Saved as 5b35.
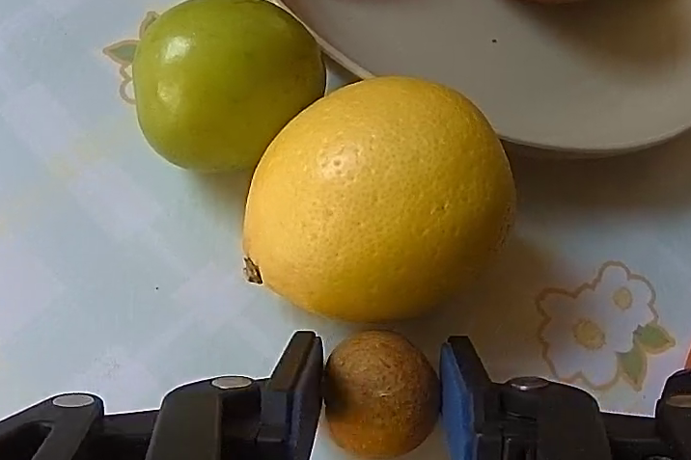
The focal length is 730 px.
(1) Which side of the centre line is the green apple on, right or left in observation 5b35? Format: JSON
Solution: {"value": "left"}
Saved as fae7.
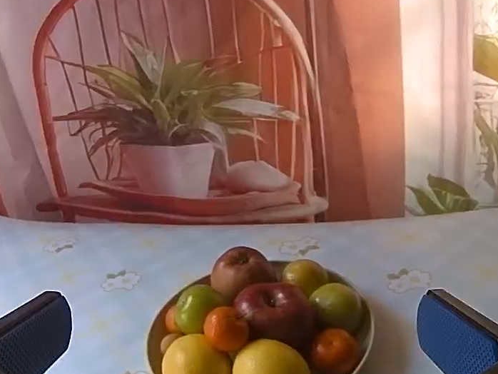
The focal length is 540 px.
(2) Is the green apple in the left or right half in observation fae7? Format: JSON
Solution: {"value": "right"}
